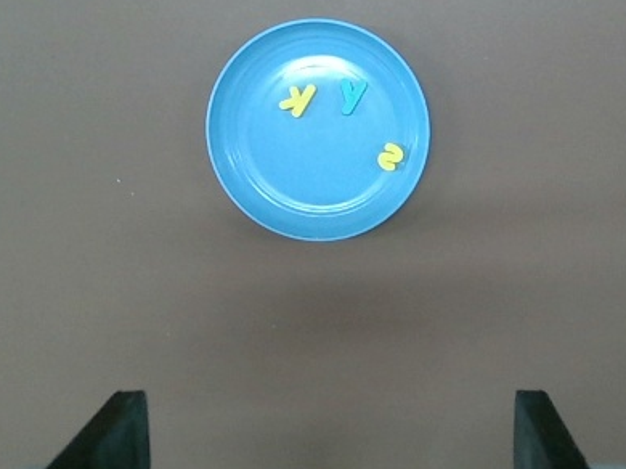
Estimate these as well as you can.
In the gripper's frame of reference, is the blue plate at pixel 320,130 up or down from the jaws' axis, and how much?
61 mm up.

How far must the arm move sideways so the gripper is aligned with the blue plate at pixel 320,130?
38 mm left.

How much reach is still needed along the approach axis to get level with the blue plate at pixel 320,130?
410 mm.

